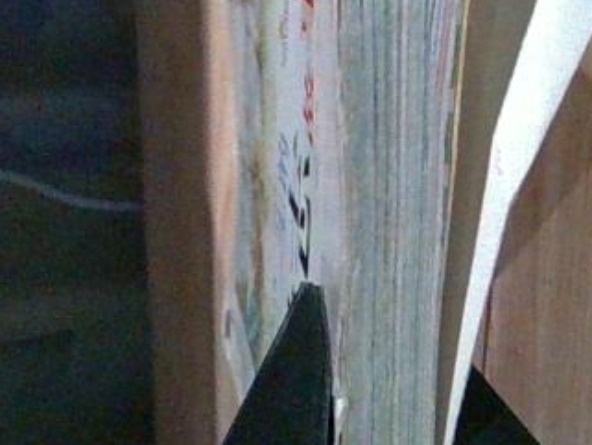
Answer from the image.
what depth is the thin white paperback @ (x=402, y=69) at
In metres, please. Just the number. 0.066
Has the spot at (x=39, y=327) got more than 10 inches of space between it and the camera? yes
